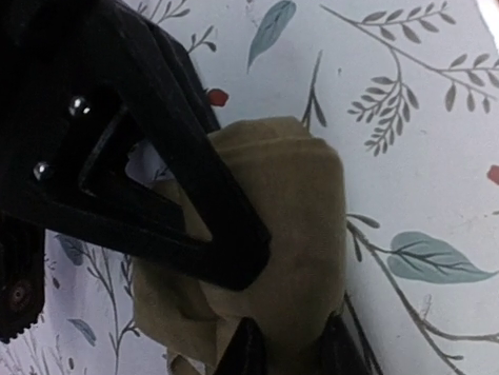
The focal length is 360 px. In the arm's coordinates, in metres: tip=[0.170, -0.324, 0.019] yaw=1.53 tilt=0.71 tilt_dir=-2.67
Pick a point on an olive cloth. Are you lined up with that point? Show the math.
Olive cloth: pixel (286, 170)
Spot straight below the gripper: (293, 331)
Error right in the image ≈ 0.002 m
Error up in the image ≈ 0.046 m
Image right, in the arm's axes = (cos(yaw), sin(yaw)) = (cos(1.53), sin(1.53)) = (0.041, 0.999)
Image up, in the arm's axes = (-sin(yaw), cos(yaw)) = (-0.999, 0.041)
Move = error right × image right + error up × image up = 0.002 × (0.041, 0.999) + 0.046 × (-0.999, 0.041) = (-0.046, 0.004) m
Target = tip + move = (0.170, -0.324) + (-0.046, 0.004) = (0.124, -0.320) m
Distance to move = √((-0.046)² + 0.004²) = 0.046 m
Lined up (within 0.02 m)? 0.046 ≥ 0.02, so no
